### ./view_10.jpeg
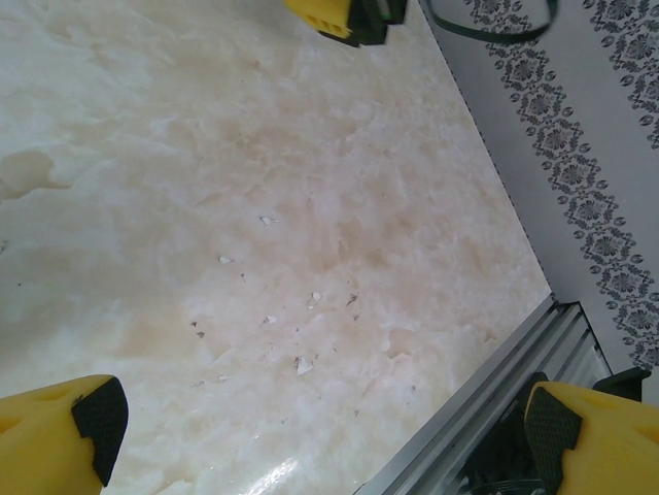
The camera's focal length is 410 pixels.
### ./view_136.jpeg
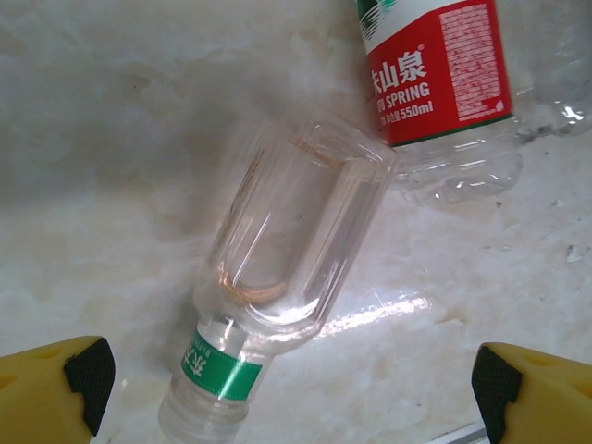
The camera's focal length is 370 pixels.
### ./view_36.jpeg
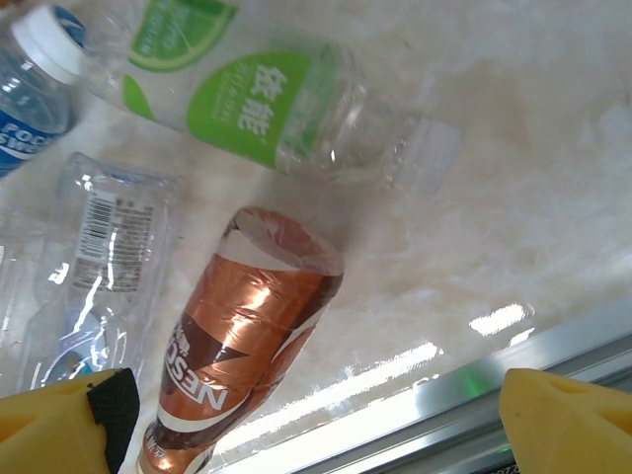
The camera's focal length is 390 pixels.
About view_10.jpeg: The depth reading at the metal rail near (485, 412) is 419 millimetres.
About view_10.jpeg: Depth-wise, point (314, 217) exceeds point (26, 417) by 285 millimetres.
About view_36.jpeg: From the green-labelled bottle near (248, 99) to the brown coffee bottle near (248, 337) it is 92 millimetres.
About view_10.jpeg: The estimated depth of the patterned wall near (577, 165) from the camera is 608 millimetres.
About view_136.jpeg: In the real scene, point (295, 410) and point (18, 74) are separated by 233 millimetres, point to point.
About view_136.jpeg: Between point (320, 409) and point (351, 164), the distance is 153 millimetres.
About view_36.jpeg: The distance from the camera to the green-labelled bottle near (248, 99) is 148 millimetres.
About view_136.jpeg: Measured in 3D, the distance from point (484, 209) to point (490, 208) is 5 millimetres.
